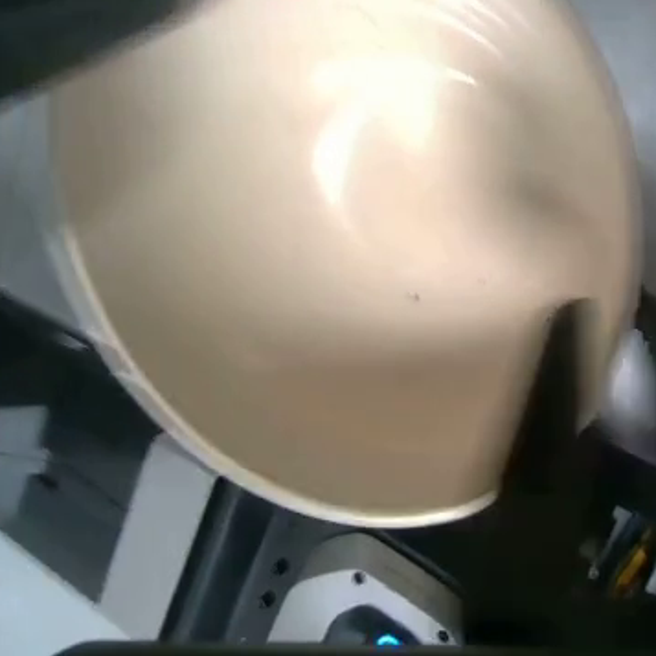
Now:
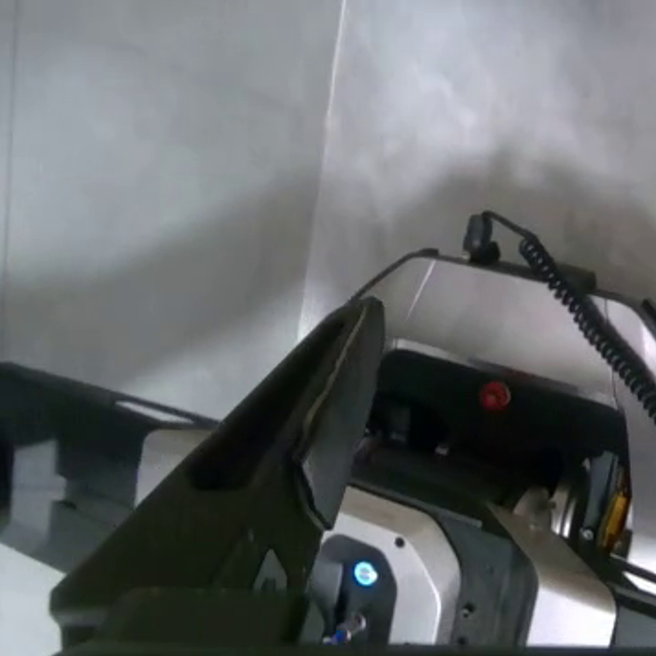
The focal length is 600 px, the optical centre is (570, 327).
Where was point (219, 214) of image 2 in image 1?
hidden
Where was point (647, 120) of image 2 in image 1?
out of view
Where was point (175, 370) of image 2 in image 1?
hidden
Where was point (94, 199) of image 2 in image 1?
hidden
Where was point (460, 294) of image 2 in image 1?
hidden
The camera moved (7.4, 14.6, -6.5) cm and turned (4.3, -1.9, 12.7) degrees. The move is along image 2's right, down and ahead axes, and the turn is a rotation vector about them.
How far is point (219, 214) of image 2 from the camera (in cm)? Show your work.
Match in image 1: hidden, so can't triangulate
Estimated depth ~ 75.7 cm
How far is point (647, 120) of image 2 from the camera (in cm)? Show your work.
Match in image 1: out of view, so can't triangulate
Estimated depth ~ 75.9 cm
